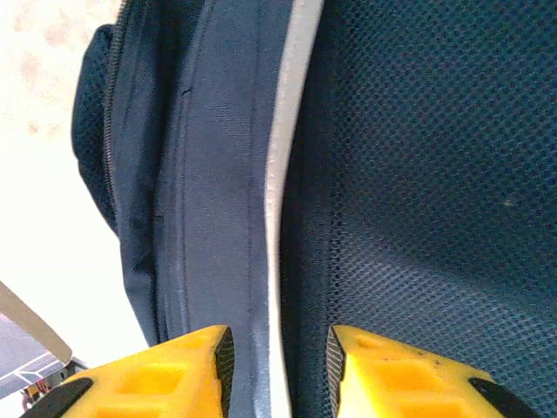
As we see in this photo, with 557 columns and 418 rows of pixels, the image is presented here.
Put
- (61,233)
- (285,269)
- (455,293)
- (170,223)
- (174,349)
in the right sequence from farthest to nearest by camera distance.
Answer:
(61,233) > (170,223) > (285,269) > (455,293) > (174,349)

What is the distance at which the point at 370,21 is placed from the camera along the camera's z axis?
0.09 meters

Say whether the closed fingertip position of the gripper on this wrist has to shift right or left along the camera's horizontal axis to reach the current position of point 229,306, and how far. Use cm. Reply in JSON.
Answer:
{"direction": "left", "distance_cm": 2.0}

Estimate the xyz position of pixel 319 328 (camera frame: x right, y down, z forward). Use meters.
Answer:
(0.014, 0.041, 0.120)

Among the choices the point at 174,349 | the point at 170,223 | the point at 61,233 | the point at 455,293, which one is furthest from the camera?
the point at 61,233

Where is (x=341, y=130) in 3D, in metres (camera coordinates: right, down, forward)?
(0.018, -0.024, 0.101)

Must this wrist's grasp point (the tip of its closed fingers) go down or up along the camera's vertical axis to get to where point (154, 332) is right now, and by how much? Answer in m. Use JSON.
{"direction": "down", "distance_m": 0.029}

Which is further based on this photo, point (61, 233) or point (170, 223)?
point (61, 233)

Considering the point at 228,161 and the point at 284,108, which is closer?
the point at 284,108

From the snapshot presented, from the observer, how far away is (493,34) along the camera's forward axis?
0.257ft

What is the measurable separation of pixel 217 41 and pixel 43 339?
0.438 feet

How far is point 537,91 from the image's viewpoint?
0.08 m

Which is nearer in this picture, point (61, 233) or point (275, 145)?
point (275, 145)

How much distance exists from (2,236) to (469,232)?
1.513ft

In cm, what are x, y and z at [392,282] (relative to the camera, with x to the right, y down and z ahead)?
(3.5, 2.1, 10.4)

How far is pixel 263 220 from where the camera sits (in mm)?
116

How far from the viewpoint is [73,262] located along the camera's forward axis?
1.108 feet

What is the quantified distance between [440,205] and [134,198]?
0.13 meters

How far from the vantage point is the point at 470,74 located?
0.08 meters

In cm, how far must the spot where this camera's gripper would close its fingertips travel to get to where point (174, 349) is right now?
3.0

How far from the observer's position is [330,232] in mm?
110

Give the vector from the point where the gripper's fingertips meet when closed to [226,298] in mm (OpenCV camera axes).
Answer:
(-21, -1, 44)

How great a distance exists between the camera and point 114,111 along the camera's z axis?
15.6 cm

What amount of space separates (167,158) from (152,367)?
103 millimetres

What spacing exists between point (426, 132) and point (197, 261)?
101 millimetres

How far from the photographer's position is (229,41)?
0.12 m

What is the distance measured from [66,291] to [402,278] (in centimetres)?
37.2
